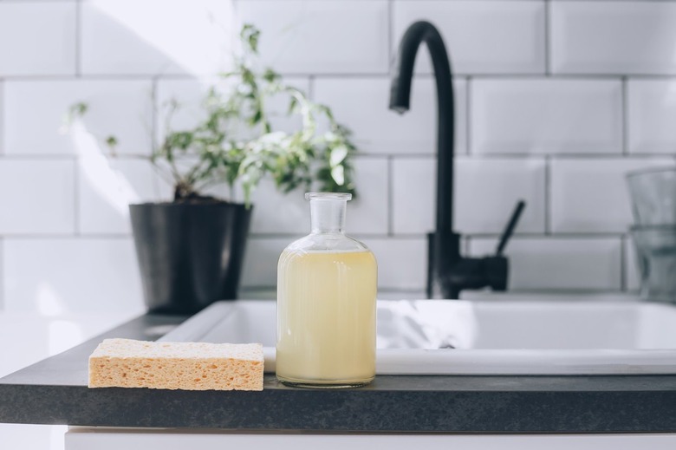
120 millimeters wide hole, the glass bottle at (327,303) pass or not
yes
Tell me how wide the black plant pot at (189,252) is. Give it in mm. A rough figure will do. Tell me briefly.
Roughly 142 millimeters.
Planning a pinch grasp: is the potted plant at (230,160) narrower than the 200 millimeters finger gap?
no
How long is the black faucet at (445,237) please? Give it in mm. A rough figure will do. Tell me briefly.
Around 314 millimeters long.
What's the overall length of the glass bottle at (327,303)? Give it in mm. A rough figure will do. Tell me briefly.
About 163 millimeters.
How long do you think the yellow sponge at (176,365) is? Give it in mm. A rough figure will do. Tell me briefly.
143 millimeters.
